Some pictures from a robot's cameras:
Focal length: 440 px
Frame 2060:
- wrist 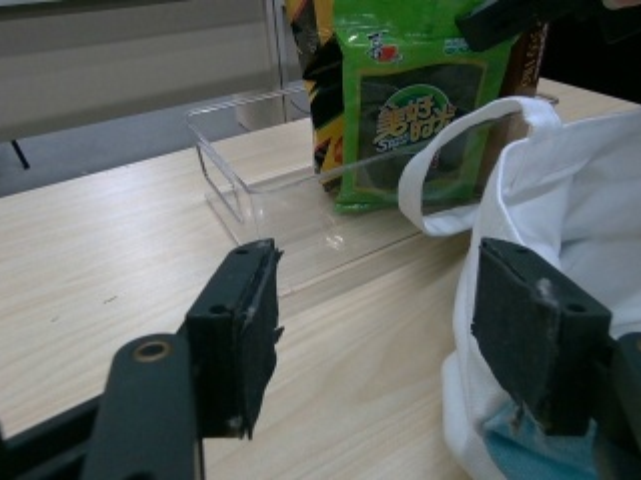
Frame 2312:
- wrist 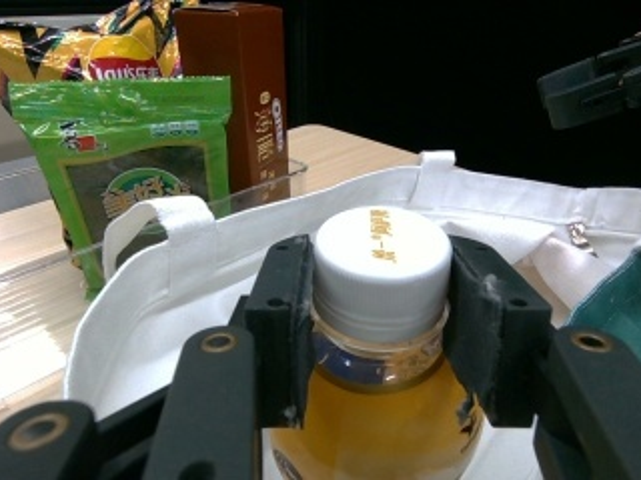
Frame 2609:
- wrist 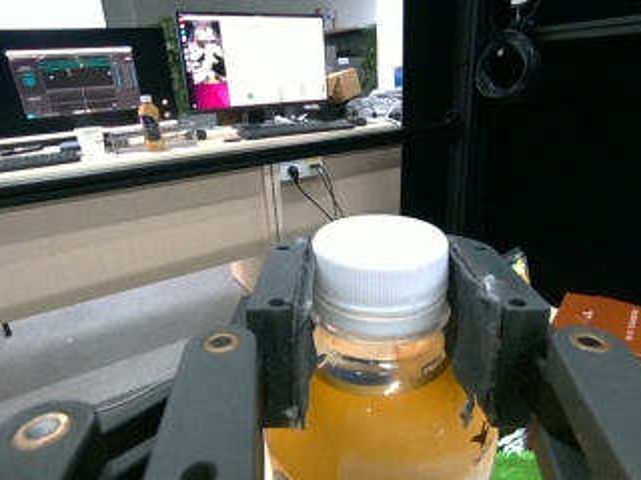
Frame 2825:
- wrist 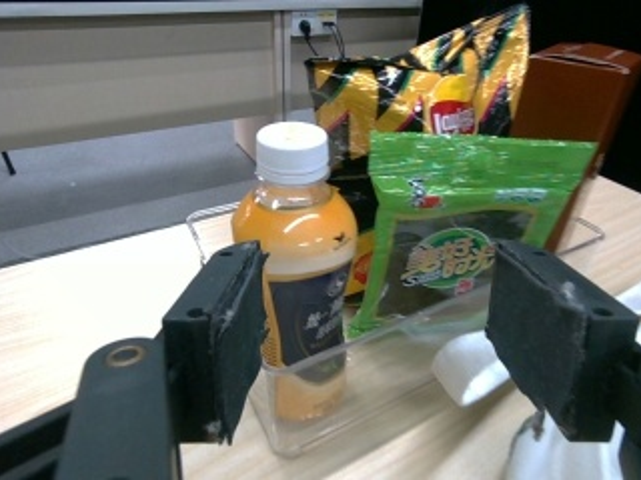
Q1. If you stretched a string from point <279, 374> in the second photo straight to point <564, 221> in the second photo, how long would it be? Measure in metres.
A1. 0.273 m

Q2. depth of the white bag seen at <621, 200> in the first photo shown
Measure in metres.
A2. 0.255 m

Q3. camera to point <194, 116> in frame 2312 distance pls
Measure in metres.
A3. 0.268 m

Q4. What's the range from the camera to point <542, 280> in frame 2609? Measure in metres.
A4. 1.252 m

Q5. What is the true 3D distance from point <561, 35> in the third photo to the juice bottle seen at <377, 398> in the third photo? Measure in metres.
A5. 1.212 m

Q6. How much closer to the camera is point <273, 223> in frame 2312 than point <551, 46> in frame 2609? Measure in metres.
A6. 0.835 m

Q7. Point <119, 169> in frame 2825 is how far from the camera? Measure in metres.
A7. 2.067 m

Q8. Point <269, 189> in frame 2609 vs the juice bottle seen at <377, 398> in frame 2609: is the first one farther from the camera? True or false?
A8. True

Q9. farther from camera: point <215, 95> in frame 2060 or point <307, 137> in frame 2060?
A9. Point <215, 95> in frame 2060

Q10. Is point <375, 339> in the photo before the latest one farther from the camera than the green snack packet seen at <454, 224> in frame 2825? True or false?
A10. False

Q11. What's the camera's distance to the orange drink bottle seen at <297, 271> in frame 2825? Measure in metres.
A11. 0.197 m

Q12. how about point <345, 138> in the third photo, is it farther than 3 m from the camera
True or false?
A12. False

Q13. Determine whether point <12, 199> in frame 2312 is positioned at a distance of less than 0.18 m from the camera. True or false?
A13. False

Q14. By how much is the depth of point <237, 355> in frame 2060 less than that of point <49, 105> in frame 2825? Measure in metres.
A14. 1.236 m

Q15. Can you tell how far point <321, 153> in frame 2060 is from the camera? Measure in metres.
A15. 0.359 m

